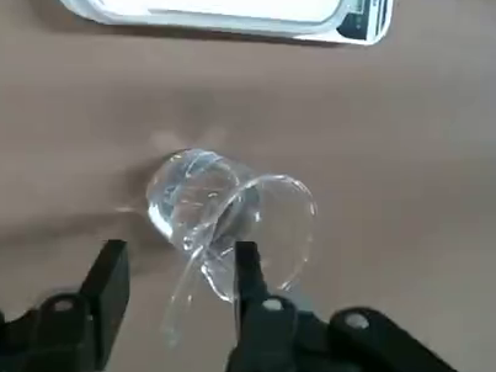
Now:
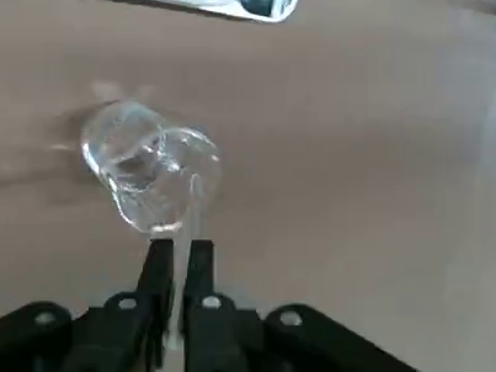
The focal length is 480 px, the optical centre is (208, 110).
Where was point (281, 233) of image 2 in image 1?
[386, 277]
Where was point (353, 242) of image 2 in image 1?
[459, 278]
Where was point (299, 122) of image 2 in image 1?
[395, 152]
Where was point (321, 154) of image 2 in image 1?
[420, 185]
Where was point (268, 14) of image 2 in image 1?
[364, 37]
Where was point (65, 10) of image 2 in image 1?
[151, 55]
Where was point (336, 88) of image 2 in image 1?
[429, 110]
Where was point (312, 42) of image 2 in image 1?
[401, 63]
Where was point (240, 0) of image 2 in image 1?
[338, 24]
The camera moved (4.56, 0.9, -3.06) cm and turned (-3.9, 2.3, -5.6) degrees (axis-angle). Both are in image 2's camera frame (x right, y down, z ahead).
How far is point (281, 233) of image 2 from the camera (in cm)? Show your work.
In image 1: (386, 277)
Lens distortion: small
Without the rotation = (386, 277) rotated by (3.9, -2.3, 5.6) degrees = (346, 254)
Parallax in x = 346 - 281 = 65 px
Pixels from centre = 346 - 208 = 138 px
Depth = (focal length · move right - pixels from centre · move ahead) / parallax = (480 · 4.56 - 138 · (-3.06)) / 65 = (2188.8 - (-422.28)) / 65 = 2611.08 / 65 = 40.2 cm
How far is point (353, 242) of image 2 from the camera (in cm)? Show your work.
In image 1: (459, 278)
Lens distortion: small
Without the rotation = (459, 278) rotated by (3.9, -2.3, 5.6) degrees = (415, 261)
Parallax in x = 415 - 353 = 62 px
Pixels from centre = 415 - 208 = 207 px
Depth = (focal length · move right - pixels from centre · move ahead) / parallax = (480 · 4.56 - 207 · (-3.06)) / 62 = (2188.8 - (-633.42)) / 62 = 2822.22 / 62 = 45.5 cm
